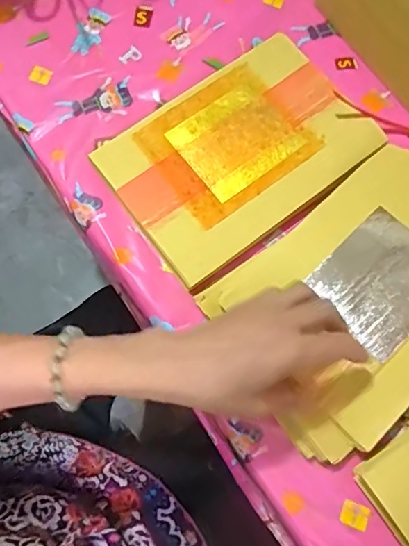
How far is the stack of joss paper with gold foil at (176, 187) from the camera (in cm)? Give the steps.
Endpoints: (139, 224), (329, 81)
Actual span ≈ 22.5 cm
Span in pixels = √((329 − 139)² + (224 − 81)²) = 238 px
Focal length ≈ 510 px
Distance = focal length × actual span / span in pixels = 510 × 22.5 / 238 = 48.2 cm
